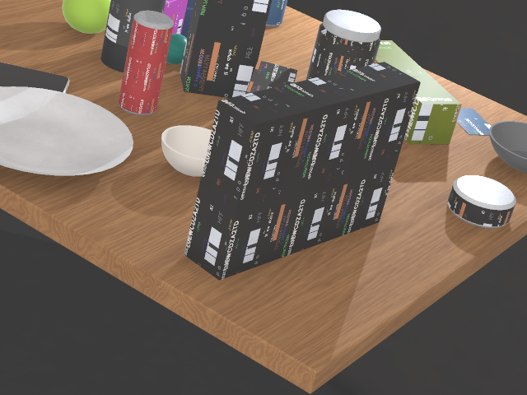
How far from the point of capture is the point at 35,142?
5.698 feet

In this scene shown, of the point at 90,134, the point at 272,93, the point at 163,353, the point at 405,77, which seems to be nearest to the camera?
the point at 272,93

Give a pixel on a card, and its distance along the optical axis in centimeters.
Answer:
(473,122), 209.8 centimeters

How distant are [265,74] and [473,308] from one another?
0.811 metres

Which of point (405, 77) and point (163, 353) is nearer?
point (405, 77)

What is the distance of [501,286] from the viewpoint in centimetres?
247.7

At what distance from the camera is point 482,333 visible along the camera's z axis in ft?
8.293

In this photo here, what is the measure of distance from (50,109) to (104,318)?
3.383ft

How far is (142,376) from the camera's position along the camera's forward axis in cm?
263.7

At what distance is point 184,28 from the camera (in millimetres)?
2132

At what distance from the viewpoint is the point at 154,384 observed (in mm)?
2623

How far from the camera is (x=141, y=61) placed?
1.833m

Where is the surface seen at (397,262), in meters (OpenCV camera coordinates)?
(0.161, 0.078, 1.680)

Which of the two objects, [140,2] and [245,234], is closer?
[245,234]

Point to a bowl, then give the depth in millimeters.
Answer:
(186, 148), 1795 millimeters

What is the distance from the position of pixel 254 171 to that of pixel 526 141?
2.202 ft

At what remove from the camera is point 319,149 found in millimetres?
1574

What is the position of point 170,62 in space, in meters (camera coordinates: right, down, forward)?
(-0.136, -0.196, 2.034)

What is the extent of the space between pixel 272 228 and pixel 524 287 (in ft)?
3.226
